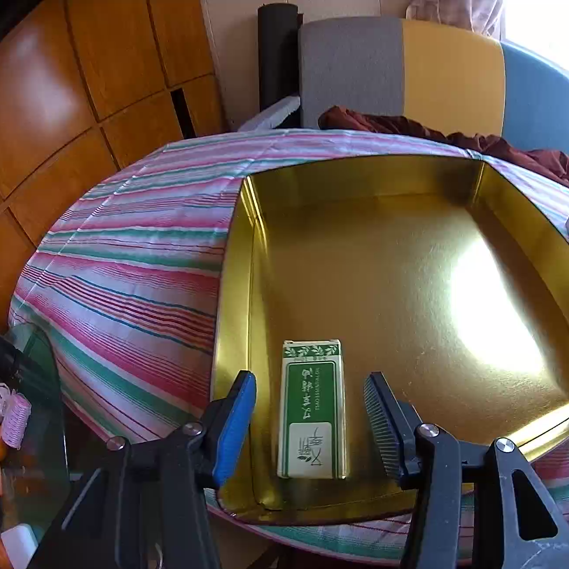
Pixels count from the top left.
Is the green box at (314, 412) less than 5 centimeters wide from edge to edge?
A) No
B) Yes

B

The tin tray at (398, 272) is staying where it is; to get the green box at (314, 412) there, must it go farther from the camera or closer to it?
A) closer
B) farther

B

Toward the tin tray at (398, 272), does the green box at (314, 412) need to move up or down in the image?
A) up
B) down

A

